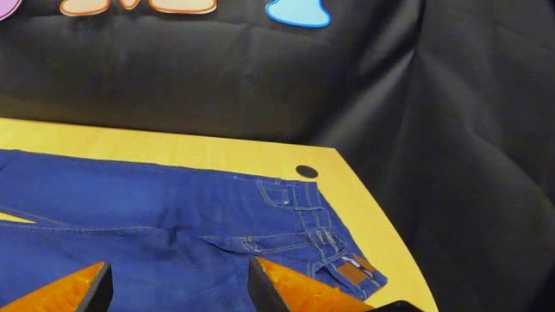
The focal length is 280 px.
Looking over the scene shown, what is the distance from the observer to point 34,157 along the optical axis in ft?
1.345

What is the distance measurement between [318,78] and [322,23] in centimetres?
16.8

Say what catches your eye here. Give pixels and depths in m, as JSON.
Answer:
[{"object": "waist", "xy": [338, 259], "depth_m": 0.398}]

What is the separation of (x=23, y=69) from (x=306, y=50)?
73.5cm

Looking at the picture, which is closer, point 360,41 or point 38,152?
point 38,152

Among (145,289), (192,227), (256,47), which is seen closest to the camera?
(145,289)

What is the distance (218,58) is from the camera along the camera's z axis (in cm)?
60.8

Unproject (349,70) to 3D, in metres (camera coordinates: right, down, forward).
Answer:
(0.219, -0.262, 0.737)

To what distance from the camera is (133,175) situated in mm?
464

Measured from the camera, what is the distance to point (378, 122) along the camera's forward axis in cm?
87.3

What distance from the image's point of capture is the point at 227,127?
72.1cm

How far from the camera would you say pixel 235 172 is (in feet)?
1.875

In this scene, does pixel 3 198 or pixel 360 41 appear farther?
pixel 360 41

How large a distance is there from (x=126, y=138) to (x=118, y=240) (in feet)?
1.212

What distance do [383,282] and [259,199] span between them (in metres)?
0.279

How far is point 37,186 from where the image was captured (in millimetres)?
348

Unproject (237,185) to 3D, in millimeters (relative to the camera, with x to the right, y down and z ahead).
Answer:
(-75, 64, 523)

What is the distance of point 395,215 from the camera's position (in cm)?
96.1
